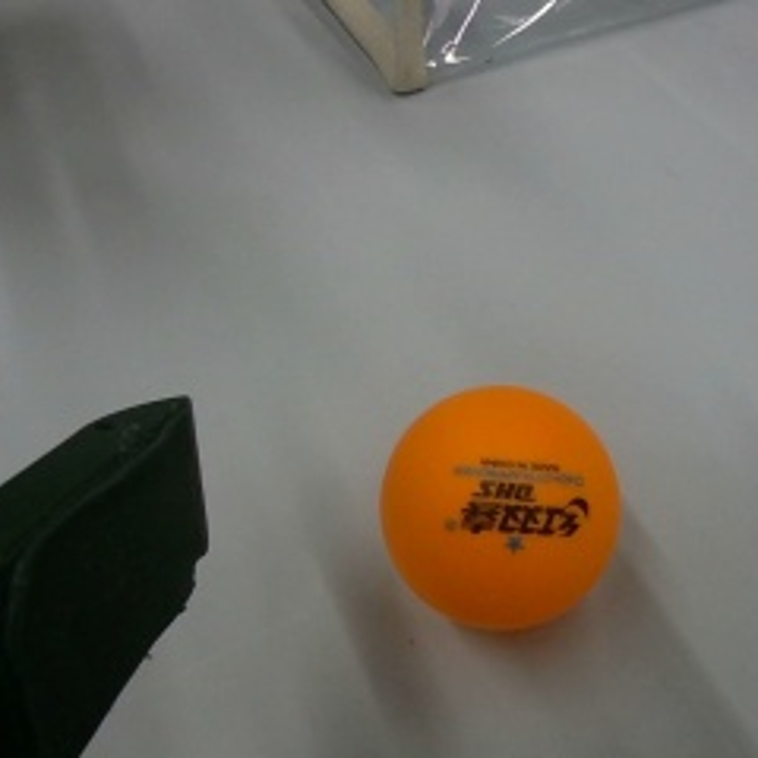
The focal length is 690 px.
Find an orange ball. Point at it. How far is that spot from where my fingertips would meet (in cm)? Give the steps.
Where the fingertips would meet: pixel (530, 418), depth: about 11.2 cm
Orange ball: pixel (503, 497), depth: about 9.6 cm
Ahead = object depth - fingertip depth = 9.6 - 11.2 = -1.6 cm
Right of the fingertips: about -0.5 cm
Down from the fingertips: about 1.0 cm
Distance = sqrt(ahead^2 + right^2 + down^2) = sqrt((-1.6)^2 + (-0.5)^2 + 1.0^2) = 2.0 cm
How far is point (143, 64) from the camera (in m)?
0.223
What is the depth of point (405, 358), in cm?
15.9
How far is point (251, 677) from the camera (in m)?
0.121
